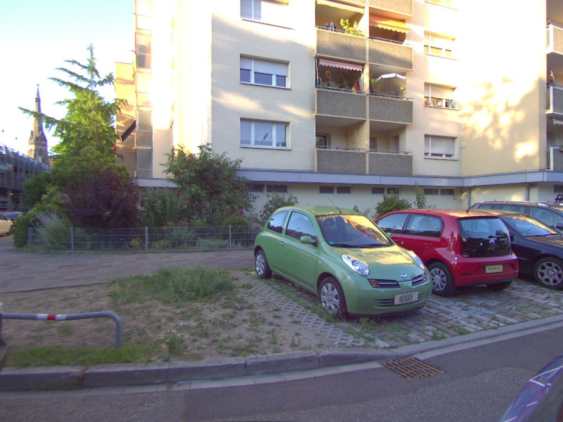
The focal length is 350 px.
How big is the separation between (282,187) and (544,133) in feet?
40.8

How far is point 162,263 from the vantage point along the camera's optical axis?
24.4ft

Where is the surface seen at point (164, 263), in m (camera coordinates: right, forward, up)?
(-2.80, 8.21, -1.22)

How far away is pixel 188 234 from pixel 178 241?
15.8 inches

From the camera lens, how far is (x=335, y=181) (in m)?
16.6

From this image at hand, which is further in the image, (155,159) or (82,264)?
(155,159)

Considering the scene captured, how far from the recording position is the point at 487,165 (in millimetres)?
19289

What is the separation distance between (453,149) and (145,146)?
20285 mm

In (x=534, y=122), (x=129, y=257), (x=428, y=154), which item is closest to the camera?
(x=129, y=257)

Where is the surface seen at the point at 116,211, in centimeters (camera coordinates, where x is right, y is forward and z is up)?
(-500, 1033, -3)

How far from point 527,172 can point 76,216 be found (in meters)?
18.9

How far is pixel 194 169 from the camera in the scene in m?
12.8

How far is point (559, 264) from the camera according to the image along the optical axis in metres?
7.20

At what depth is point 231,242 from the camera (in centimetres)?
1124

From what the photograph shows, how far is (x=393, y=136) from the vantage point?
2004 cm

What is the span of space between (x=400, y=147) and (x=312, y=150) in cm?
602

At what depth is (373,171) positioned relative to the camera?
58.0 ft

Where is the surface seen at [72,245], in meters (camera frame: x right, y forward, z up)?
(-6.51, 10.51, -1.04)

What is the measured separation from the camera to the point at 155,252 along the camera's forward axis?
9.87 metres

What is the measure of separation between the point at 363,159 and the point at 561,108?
9.20m

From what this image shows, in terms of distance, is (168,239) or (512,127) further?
(512,127)

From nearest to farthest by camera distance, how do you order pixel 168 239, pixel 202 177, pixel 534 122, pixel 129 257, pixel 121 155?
pixel 129 257 → pixel 168 239 → pixel 202 177 → pixel 534 122 → pixel 121 155

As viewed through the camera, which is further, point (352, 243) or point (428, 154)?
point (428, 154)
